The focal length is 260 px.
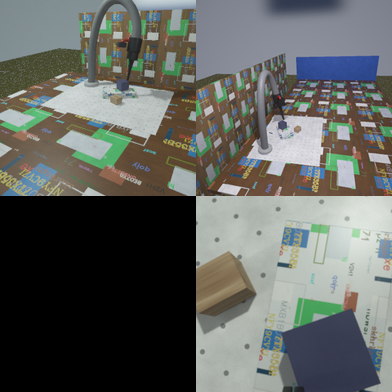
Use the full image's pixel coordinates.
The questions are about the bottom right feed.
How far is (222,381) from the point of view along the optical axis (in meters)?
0.240

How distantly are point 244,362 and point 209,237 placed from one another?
128mm

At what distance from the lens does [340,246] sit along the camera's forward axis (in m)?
0.219

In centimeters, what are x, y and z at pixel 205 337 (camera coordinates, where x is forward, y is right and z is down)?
(24.9, -8.3, 4.1)

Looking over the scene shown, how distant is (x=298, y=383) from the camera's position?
0.160 meters

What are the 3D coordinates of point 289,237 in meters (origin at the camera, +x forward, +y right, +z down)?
(0.225, -0.003, -0.048)

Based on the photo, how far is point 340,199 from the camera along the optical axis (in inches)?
10.04

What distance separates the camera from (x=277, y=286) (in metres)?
0.220

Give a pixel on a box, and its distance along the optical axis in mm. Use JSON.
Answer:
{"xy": [317, 291], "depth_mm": 215}

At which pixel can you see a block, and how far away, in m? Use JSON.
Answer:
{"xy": [219, 285], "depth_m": 0.221}

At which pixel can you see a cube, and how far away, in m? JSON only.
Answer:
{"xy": [330, 357], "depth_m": 0.160}

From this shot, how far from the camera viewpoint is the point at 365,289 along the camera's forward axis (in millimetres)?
211

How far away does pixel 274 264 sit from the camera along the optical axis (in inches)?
9.93

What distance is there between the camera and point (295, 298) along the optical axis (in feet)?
0.710
